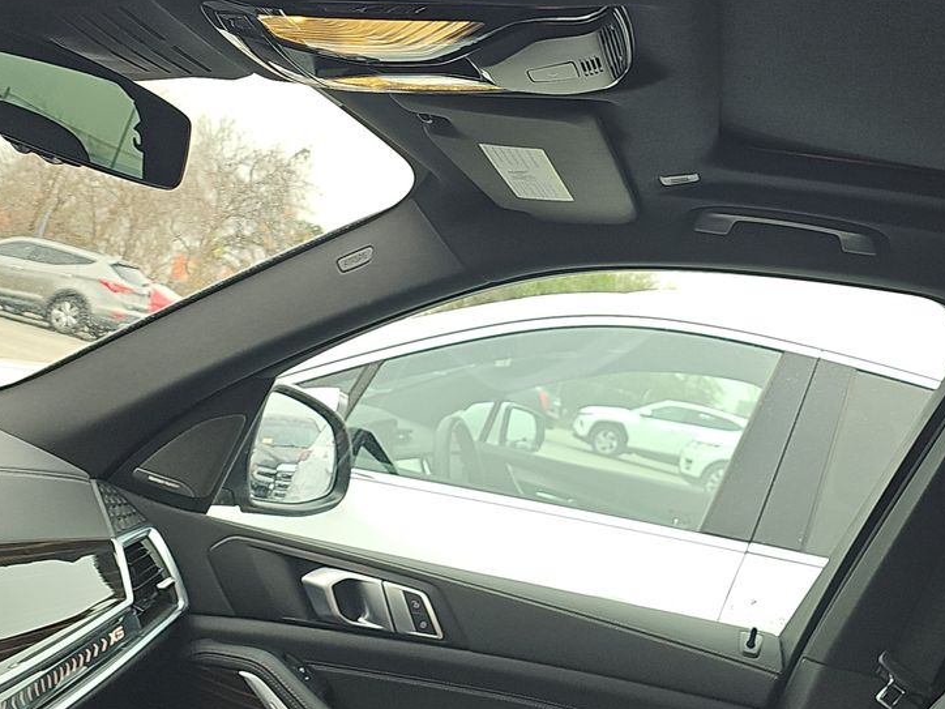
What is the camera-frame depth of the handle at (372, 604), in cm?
168.6
